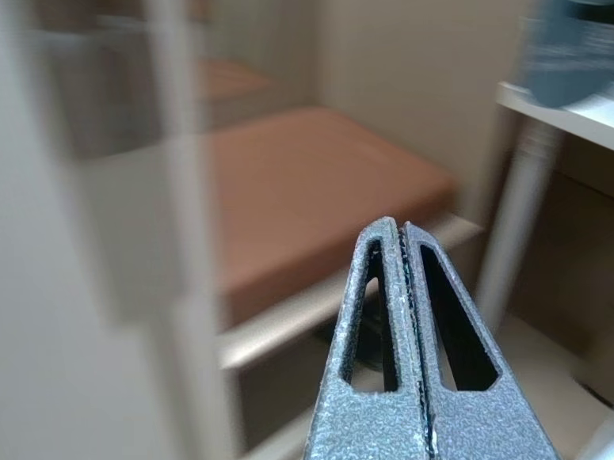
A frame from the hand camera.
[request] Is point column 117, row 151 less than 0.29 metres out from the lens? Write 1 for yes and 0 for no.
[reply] 0
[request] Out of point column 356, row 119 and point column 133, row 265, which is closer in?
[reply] Point column 133, row 265.
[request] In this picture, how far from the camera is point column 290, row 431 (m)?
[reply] 1.051 metres.
